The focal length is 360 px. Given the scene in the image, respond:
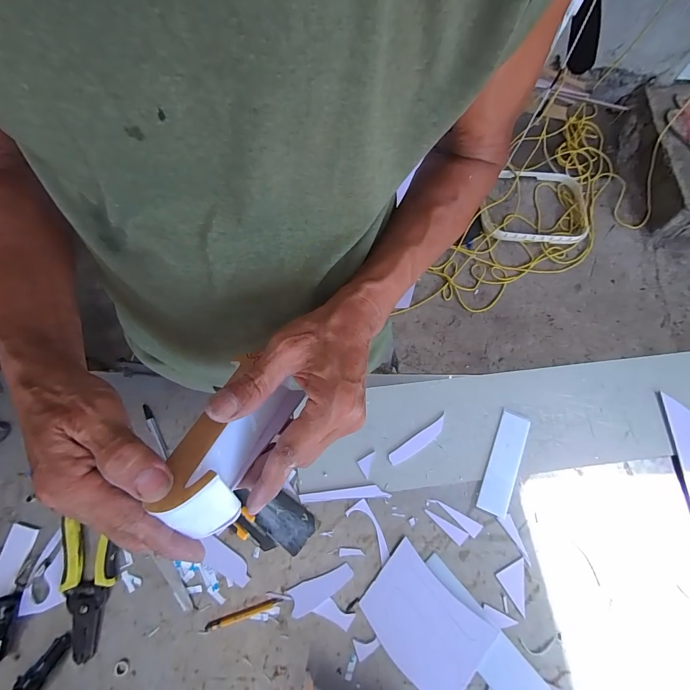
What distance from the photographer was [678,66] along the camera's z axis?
4.526 ft

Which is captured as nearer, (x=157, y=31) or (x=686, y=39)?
(x=157, y=31)

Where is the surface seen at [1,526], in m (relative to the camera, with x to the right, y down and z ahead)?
(-0.420, 0.222, 0.434)

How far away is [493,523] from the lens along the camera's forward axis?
452 millimetres

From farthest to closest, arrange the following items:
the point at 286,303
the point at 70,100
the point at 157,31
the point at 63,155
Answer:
the point at 286,303, the point at 63,155, the point at 70,100, the point at 157,31

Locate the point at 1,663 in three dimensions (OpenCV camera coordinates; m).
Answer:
(-0.382, 0.354, 0.395)

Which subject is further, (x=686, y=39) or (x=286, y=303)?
(x=686, y=39)

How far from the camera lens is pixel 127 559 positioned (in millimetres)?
431

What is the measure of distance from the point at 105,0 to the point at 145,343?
30.5 cm

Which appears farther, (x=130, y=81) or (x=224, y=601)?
(x=224, y=601)

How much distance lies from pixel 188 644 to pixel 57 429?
0.37 meters

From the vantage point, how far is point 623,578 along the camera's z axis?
0.44m

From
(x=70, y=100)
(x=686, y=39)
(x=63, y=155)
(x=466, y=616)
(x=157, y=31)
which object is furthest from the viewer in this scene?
(x=686, y=39)

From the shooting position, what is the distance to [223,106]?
0.18 metres

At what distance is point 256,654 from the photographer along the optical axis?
0.41 m

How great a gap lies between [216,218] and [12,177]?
199 millimetres

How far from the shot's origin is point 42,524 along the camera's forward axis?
43.7 centimetres

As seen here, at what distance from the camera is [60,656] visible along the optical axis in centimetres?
39.9

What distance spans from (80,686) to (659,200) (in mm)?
2056

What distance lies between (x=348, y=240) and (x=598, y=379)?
0.46 metres

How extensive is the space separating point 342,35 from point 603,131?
1938mm

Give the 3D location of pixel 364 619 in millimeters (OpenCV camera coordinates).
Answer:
(23, 324, 420)

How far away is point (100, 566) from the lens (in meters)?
0.42
